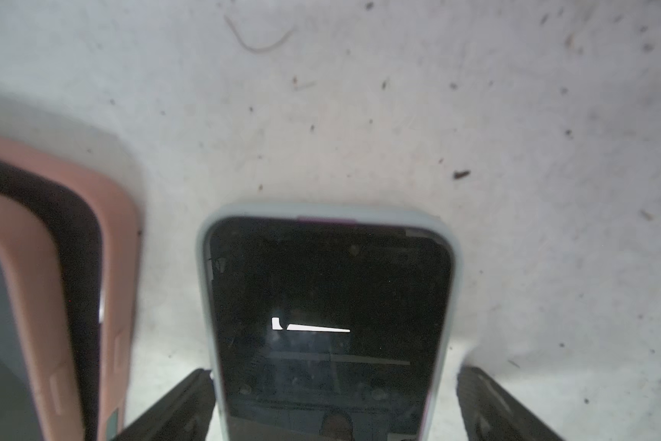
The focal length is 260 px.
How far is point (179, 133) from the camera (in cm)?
6.9
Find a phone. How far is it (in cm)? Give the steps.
Location: (328, 293)
Edge pixels: (206, 322), (449, 322)
Apparent size = 449 - 206 = 243 px
True size ~ 7.9 cm
Depth = focal length * true size / apparent size = 260 * 7.9 / 243 = 8.5 cm
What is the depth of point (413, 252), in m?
0.074
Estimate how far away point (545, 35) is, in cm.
5.9
